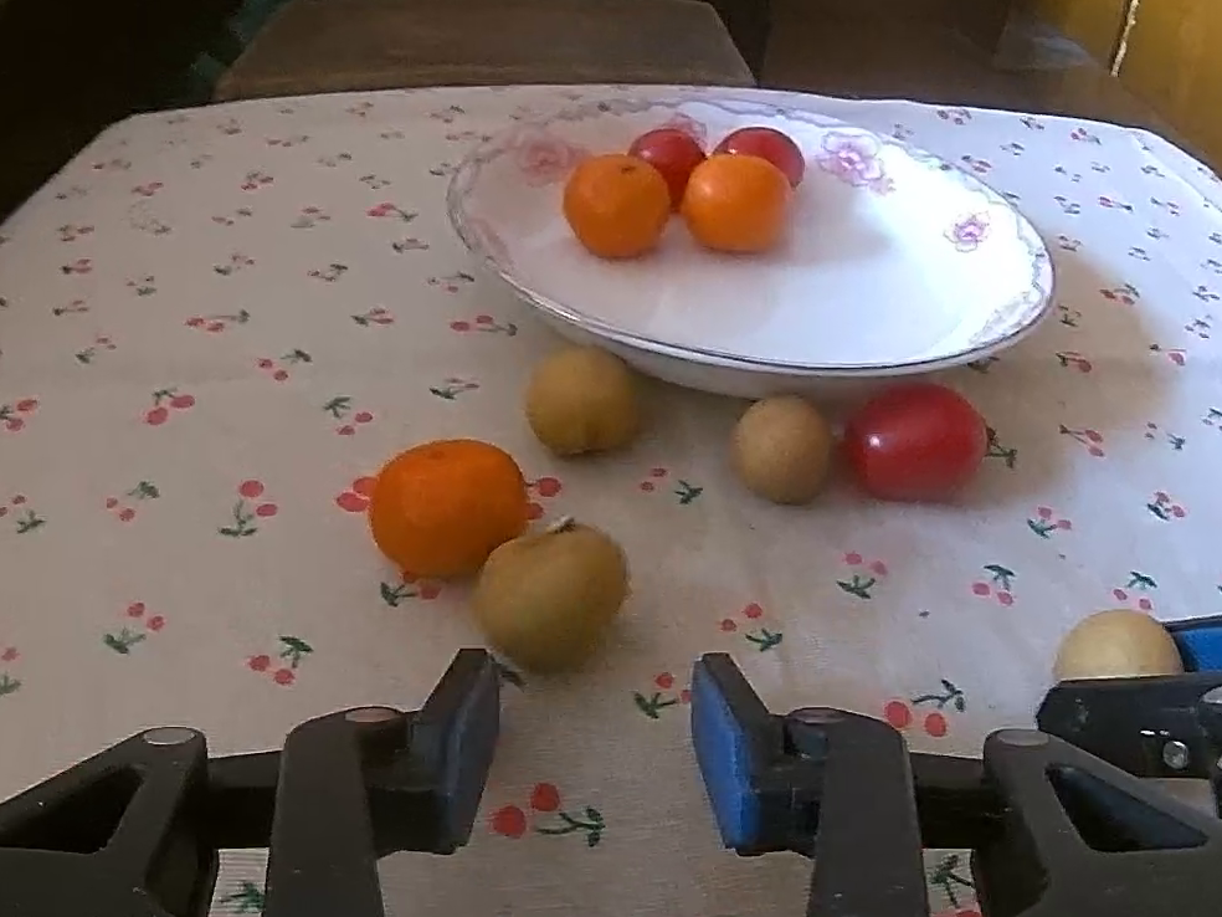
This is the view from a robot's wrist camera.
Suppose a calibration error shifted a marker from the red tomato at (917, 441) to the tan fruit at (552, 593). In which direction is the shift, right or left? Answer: left
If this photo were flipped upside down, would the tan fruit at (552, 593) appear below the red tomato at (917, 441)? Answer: no
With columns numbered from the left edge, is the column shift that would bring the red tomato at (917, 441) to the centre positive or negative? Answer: negative
